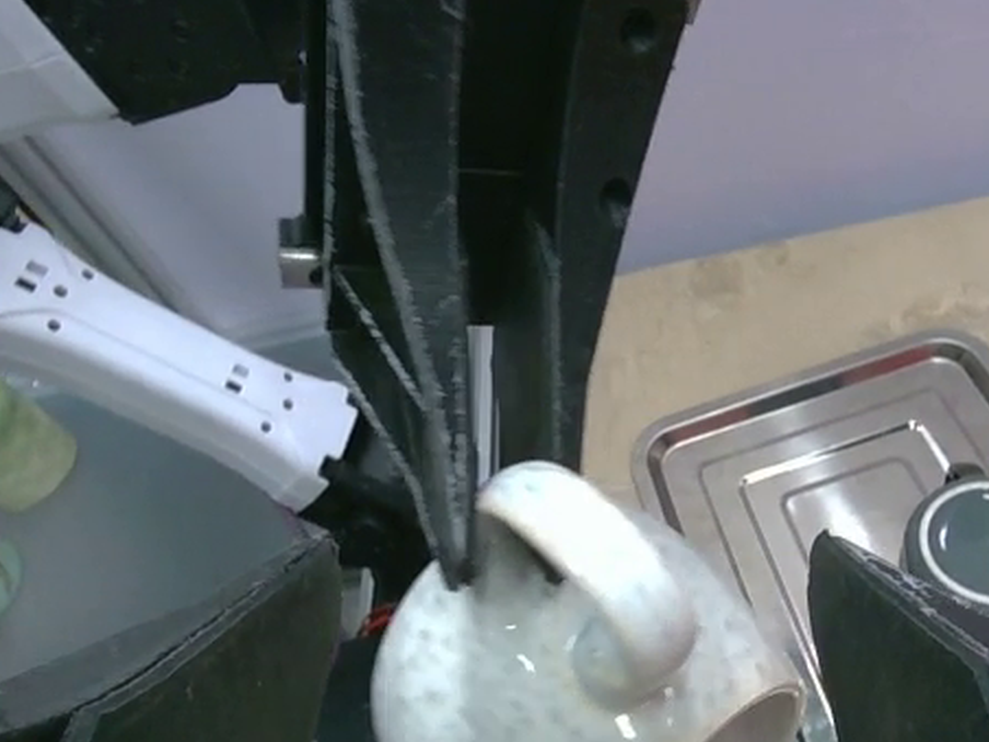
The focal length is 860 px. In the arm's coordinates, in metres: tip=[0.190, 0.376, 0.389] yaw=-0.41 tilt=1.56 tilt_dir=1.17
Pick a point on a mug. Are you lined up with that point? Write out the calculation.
Mug: at (589, 708)
Going straight down, the gripper lands at: (580, 570)
Gap right in the picture ≈ -0.005 m
Gap up in the picture ≈ -0.014 m
Picture right, in the arm's axes = (cos(yaw), sin(yaw)) = (cos(-0.41), sin(-0.41)) = (0.917, -0.399)
Picture up, in the arm's axes = (-sin(yaw), cos(yaw)) = (0.399, 0.917)
Move = gap right × picture right + gap up × picture up = -0.005 × (0.917, -0.399) + (-0.014) × (0.399, 0.917) = (-0.010, -0.011) m
Goal = tip + move = (0.190, 0.376) + (-0.010, -0.011) = (0.180, 0.365) m
Length of the move = √((-0.010)² + (-0.011)²) = 0.015 m
Lined up (within 0.02 m)? 0.015 < 0.02, so yes
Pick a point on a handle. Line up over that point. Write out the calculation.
Handle: at (642, 635)
Going straight down, the gripper lands at: (580, 570)
Gap right in the picture ≈ 0.010 m
Gap up in the picture ≈ -0.010 m
Picture right, in the arm's axes = (cos(yaw), sin(yaw)) = (cos(-0.41), sin(-0.41)) = (0.917, -0.399)
Picture up, in the arm's axes = (-sin(yaw), cos(yaw)) = (0.399, 0.917)
Move = gap right × picture right + gap up × picture up = 0.010 × (0.917, -0.399) + (-0.010) × (0.399, 0.917) = (0.005, -0.013) m
Goal = tip + move = (0.190, 0.376) + (0.005, -0.013) = (0.195, 0.363) m
Length of the move = √(0.005² + (-0.013)²) = 0.014 m
Lined up to begin with (within 0.02 m)? 0.014 < 0.02, so yes
